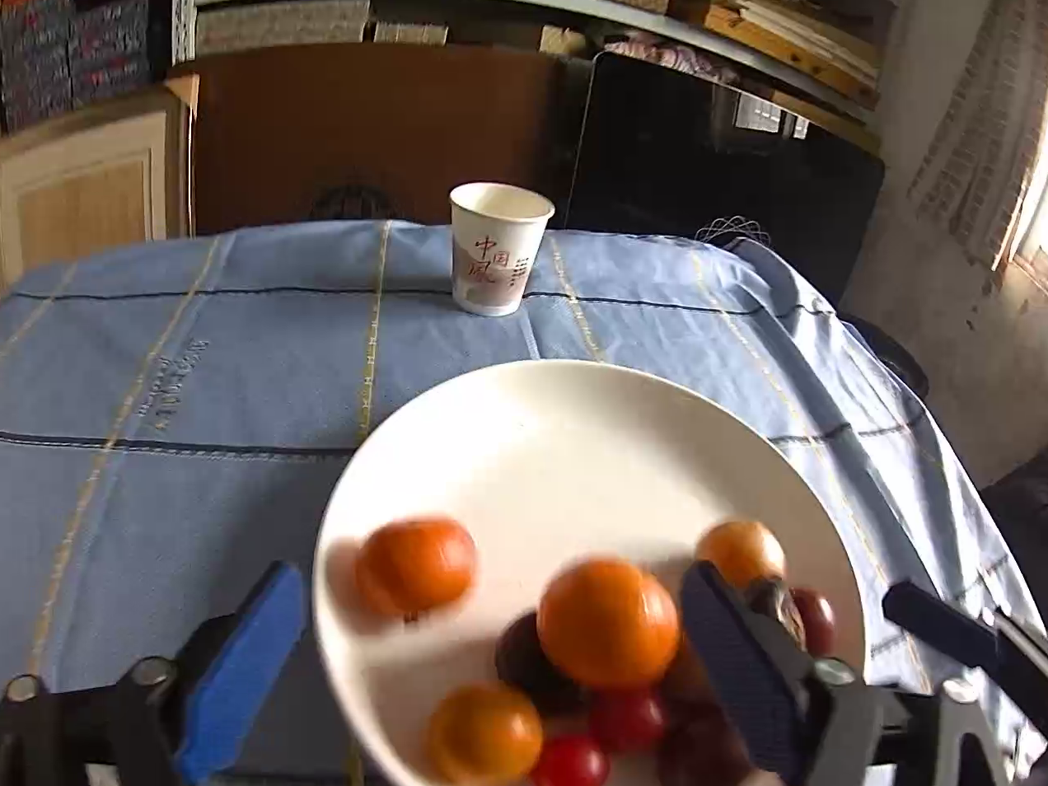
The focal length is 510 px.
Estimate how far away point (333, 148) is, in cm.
95.1
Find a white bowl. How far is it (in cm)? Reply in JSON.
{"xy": [582, 450], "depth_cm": 27.5}
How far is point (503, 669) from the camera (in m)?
0.167
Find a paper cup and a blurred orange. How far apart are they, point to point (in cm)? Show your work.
Paper cup: at (499, 248), depth ~ 32.7 cm
Blurred orange: at (417, 565), depth ~ 17.4 cm
Gap across the image ~ 17.4 cm
Depth gap = 32.7 - 17.4 = 15.3 cm
Distance = sqrt(gap across the image**2 + depth gap**2) = sqrt(17.4**2 + 15.3**2) = 23.2 cm
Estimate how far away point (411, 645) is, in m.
0.188
